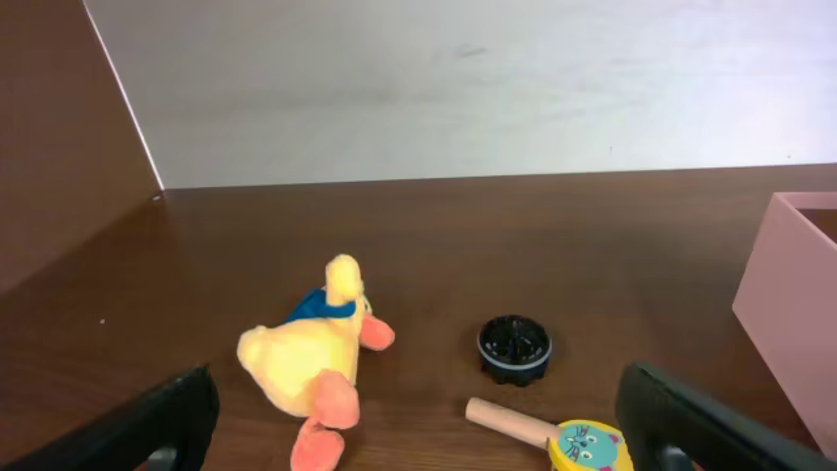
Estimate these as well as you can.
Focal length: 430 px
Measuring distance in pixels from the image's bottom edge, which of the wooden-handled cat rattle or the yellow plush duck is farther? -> The yellow plush duck.
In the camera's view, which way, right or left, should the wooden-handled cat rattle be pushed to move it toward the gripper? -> Left.
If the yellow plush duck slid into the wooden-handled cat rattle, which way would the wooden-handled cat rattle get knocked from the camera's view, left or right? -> Right.
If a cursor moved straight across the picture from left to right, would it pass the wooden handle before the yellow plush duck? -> No.
